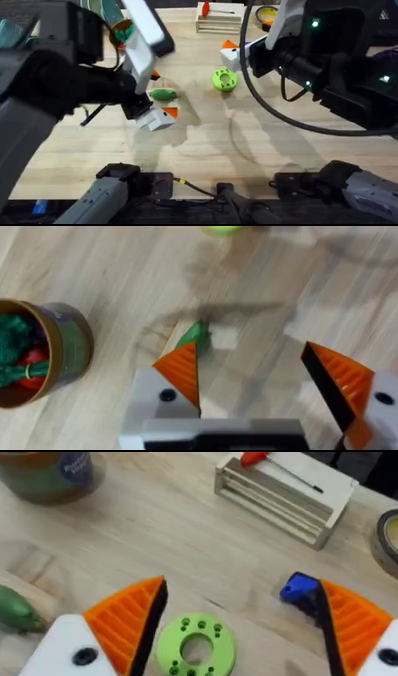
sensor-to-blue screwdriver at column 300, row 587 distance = 388 mm
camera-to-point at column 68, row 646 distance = 159 mm
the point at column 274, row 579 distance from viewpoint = 432 mm
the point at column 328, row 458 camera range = 1847 mm
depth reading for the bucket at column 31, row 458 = 404 mm
